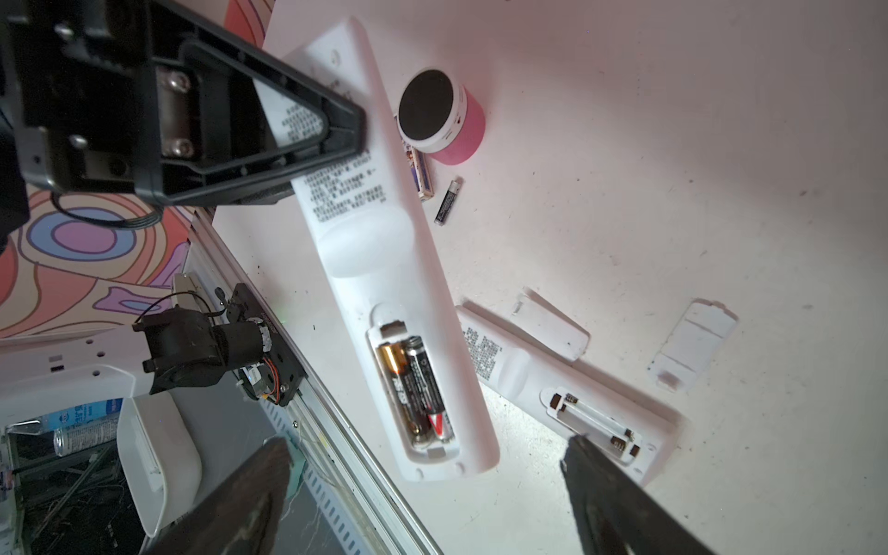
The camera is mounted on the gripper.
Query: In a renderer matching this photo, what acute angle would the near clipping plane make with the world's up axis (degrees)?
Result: 61
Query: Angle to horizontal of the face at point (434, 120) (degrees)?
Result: 2
